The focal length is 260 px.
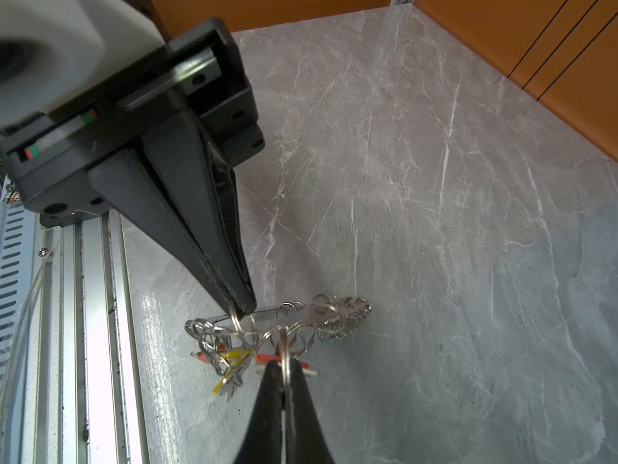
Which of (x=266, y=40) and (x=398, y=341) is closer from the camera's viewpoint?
(x=398, y=341)

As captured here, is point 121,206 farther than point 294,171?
No

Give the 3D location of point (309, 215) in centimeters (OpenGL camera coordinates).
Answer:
(-0.2, 2.0, -33.1)

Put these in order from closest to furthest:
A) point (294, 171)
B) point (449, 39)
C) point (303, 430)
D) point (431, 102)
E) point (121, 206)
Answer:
1. point (303, 430)
2. point (121, 206)
3. point (294, 171)
4. point (431, 102)
5. point (449, 39)

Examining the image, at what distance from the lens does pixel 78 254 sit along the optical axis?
273mm

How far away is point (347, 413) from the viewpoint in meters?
0.241

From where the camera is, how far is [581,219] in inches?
15.16

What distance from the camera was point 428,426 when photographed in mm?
246

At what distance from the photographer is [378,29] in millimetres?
578

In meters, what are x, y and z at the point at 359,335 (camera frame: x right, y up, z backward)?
(0.049, -0.097, -0.273)

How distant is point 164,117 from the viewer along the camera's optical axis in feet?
0.295

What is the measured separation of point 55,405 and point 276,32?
64.0 cm

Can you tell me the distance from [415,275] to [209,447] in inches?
10.09

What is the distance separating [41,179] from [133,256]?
21.8 cm

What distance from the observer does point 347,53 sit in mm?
519

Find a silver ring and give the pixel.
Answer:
[235, 320]

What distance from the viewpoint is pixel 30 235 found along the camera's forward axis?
0.880 ft

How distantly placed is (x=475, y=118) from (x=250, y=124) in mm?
464
